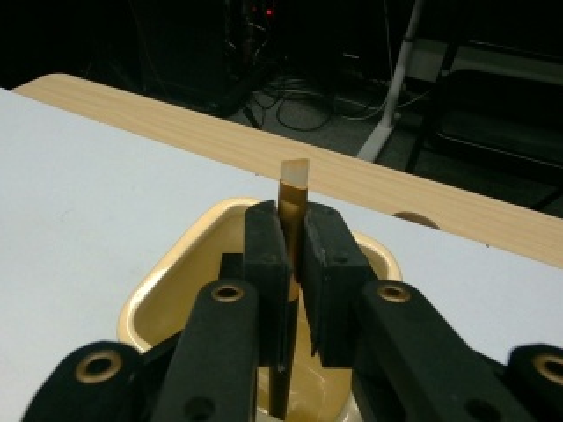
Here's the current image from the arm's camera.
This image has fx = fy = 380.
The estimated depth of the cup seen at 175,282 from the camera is 5.6 inches.
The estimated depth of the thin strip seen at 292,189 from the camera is 4.1 inches.
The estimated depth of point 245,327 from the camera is 2.4 inches.
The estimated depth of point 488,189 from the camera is 55.9 inches.
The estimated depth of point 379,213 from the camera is 12.9 inches.
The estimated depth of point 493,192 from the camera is 55.4 inches.
